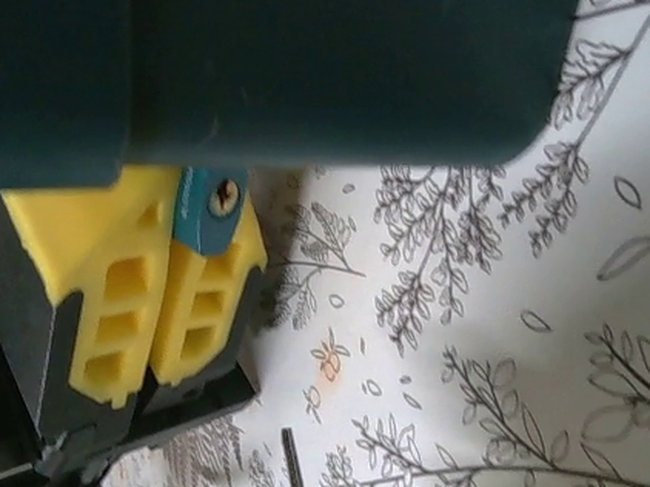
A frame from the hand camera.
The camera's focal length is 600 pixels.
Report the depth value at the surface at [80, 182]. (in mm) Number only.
60
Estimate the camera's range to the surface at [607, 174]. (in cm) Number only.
8.0
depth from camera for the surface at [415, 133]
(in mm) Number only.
78
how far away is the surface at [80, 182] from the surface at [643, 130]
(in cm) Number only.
6.6
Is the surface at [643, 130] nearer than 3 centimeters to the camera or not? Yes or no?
No
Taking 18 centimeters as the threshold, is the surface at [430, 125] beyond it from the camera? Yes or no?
No
